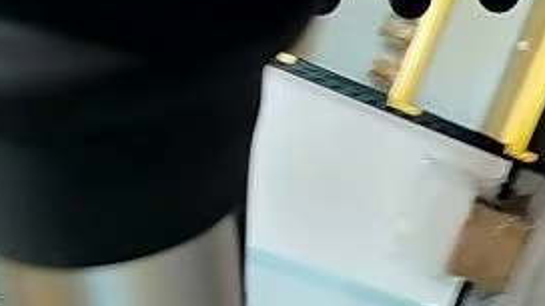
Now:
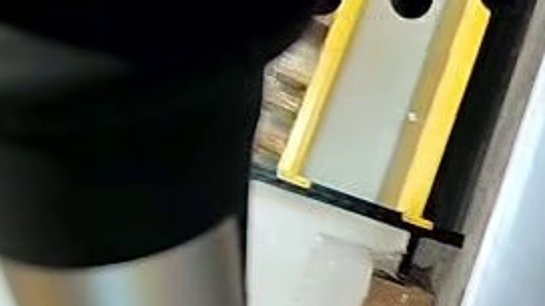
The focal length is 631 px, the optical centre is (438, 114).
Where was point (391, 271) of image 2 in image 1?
[491, 197]
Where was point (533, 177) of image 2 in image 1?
out of view
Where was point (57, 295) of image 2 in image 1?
on the gripper
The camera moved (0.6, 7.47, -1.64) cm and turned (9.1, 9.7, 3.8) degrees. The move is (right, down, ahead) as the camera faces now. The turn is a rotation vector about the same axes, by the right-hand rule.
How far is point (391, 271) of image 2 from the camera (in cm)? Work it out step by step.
In image 1: (491, 197)
Lens distortion: small
Corrected for the turn = (491, 197) rotated by (-9.1, -9.7, -3.8) degrees = (393, 302)
Parallax in y = 302 - 271 = 31 px
Pixels from centre = 302 - 114 = 188 px
Depth = (focal length × move down - pixels from centre × move ahead) / parallax = (631 × 7.47 - 188 × (-1.64)) / 31 = (4713.57 - (-308.32)) / 31 = 5021.89 / 31 = 162.0 cm
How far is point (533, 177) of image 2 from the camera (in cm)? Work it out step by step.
In image 1: out of view, so can't triangulate
Estimated depth ≈ 47.3 cm
